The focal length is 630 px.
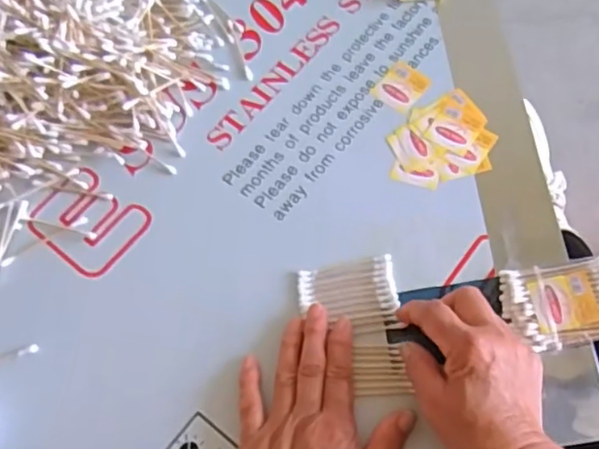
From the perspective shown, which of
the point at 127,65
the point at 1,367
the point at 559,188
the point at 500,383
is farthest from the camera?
the point at 559,188

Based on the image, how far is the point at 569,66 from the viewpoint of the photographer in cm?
104.3

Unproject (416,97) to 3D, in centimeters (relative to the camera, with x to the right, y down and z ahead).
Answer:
(10.3, -11.1, 54.0)

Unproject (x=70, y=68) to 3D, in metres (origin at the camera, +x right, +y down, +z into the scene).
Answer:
(-0.191, -0.132, 0.563)

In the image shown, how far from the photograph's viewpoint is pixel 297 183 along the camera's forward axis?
1.739 ft

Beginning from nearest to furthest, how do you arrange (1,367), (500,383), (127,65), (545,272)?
(500,383) → (545,272) → (1,367) → (127,65)

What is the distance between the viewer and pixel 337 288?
0.481 m

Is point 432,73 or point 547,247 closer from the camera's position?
point 547,247

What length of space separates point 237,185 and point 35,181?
172 mm

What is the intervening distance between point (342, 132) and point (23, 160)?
27.0 cm

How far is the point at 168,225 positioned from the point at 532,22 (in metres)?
0.844

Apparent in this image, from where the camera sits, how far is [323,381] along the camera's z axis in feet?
1.442

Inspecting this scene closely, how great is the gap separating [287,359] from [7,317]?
0.755ft

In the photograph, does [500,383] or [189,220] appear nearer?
[500,383]

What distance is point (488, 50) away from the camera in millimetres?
545

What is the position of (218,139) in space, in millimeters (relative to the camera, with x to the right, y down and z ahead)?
(-68, -75, 561)

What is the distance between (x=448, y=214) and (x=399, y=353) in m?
0.119

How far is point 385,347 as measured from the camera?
45.9 centimetres

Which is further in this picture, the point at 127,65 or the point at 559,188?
the point at 559,188

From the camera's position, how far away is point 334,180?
525 mm

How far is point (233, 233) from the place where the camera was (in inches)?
20.58

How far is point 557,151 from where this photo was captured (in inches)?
39.74

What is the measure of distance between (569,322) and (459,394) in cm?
10.8
